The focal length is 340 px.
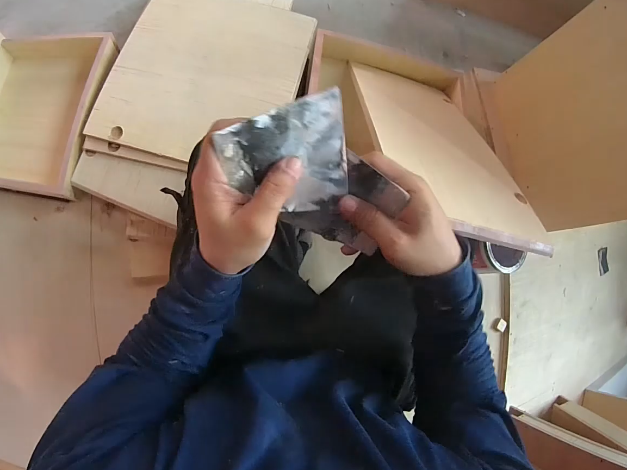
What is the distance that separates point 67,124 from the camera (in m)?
0.61

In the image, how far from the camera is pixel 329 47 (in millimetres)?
767

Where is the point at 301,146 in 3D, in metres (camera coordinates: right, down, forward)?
(-0.009, -0.069, 0.254)

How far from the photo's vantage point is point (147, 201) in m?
0.68

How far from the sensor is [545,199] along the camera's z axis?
880 mm

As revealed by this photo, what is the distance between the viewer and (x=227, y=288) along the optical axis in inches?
11.20

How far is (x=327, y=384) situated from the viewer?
1.047 ft

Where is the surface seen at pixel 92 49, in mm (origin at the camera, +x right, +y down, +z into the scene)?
(-538, -454, 602)

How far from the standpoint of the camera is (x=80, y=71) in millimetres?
606

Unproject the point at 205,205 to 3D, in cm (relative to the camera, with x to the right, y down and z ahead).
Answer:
(-8.6, -2.3, 25.7)

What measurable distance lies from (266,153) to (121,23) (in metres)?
0.98

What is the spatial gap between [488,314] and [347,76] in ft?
2.61

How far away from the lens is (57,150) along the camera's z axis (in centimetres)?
61.7

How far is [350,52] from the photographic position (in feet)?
2.58
